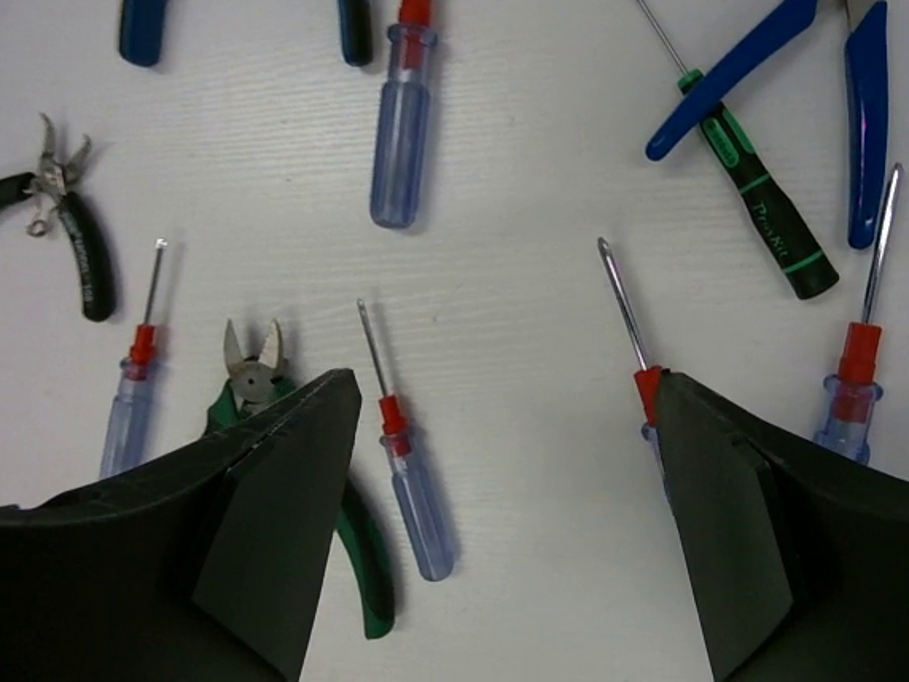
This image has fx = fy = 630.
Operator: In standard pixel coordinates, does the blue handle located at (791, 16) have a smaller x-coordinate than the blue-handled screwdriver located at (409, 478)?
Robot: No.
Operator: If this photo were printed on thin paper and viewed through the back against a light, would the blue-handled screwdriver located at (409, 478) appear to the left or right of the blue handle?
Robot: Right.
Operator: Scanning the photo from top to bottom, which of the blue-handled screwdriver located at (409, 478) or the blue handle would you reach first?
Robot: The blue handle.
Operator: A puck slides from the black-and-green screwdriver located at (788, 239) horizontally toward the left border of the image. Will it go over the image's central vertical line?
Robot: Yes.
Operator: With y measured upward from the image's bottom edge, is the y of the black-and-green screwdriver located at (788, 239) greater than the y of the blue handle?
Robot: No.
Operator: Cropping away the upper part of the picture bit by bit, which of the blue-handled screwdriver located at (409, 478) or the black-and-green screwdriver located at (788, 239) is the last to remain?
Robot: The blue-handled screwdriver.
